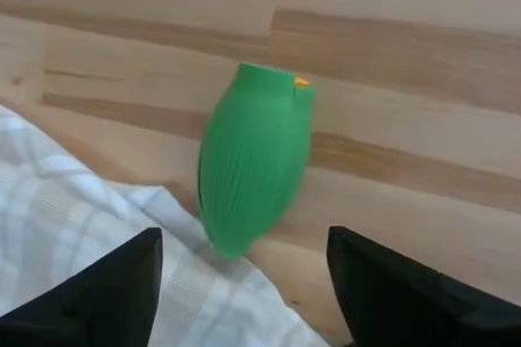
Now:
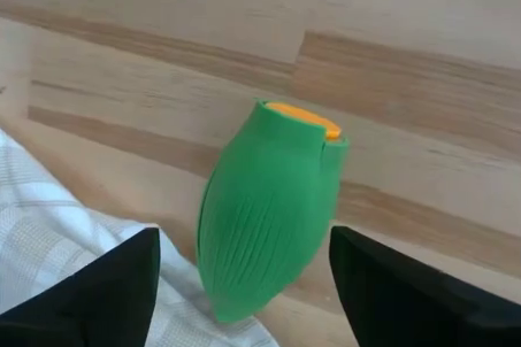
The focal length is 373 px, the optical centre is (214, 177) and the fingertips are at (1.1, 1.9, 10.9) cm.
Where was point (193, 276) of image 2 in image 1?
[196, 228]
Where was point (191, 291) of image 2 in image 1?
[195, 243]
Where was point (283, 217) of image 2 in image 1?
[265, 158]
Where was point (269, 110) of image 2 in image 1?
[248, 65]
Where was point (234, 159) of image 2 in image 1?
[223, 115]
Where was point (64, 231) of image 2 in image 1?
[81, 195]
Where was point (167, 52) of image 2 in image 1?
[159, 35]
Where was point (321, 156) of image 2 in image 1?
[294, 99]
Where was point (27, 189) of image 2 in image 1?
[45, 162]
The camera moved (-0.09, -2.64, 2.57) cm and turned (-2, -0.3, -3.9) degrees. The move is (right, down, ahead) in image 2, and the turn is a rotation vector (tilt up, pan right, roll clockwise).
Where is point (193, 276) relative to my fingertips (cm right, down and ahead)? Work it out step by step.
Match in image 1: (196, 228)
Lens distortion: small
With the camera's turn undone = (196, 228) rotated by (2, 0.3, 3.9) degrees = (195, 214)
Disparity in y = 214 - 276 = -62 px
Pixels from centre = 214 - 177 = 37 px
Depth = (focal length * move down - pixels from centre * move ahead) / disparity = (373 * (-2.64) - 37 * 2.57) / (-62) = (-984.72 - 95.09) / (-62) = -1079.81 / (-62) = 17.4 cm
Right of the camera = (x - centre x) * depth / focal length = (193 - 214) * 17.4 / 373 = -1.0 cm
Down from the camera = (y - centre y) * depth / focal length = (276 - 177) * 17.4 / 373 = 4.6 cm
From the fingertips = (right, down, depth) - fingertips = (-1.0, 4.6, 17.4) - (1.1, 1.9, 10.9) = (-2.1, 2.7, 6.5) cm
Is that point where the fingertips would close? no
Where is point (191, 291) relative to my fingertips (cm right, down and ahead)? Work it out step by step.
Match in image 1: (195, 243)
Lens distortion: small
With the camera's turn undone = (195, 243) rotated by (2, 0.3, 3.9) degrees = (193, 228)
Disparity in y = 228 - 291 = -63 px
Pixels from centre = 228 - 177 = 51 px
Depth = (focal length * move down - pixels from centre * move ahead) / disparity = (373 * (-2.64) - 51 * 2.57) / (-63) = (-984.72 - 131.07) / (-63) = -1115.79 / (-63) = 17.7 cm
Right of the camera = (x - centre x) * depth / focal length = (191 - 214) * 17.7 / 373 = -1.1 cm
Down from the camera = (y - centre y) * depth / focal length = (291 - 177) * 17.7 / 373 = 5.4 cm
From the fingertips = (right, down, depth) - fingertips = (-1.1, 5.4, 17.7) - (1.1, 1.9, 10.9) = (-2.2, 3.5, 6.8) cm
Is that point where the fingertips would close? no
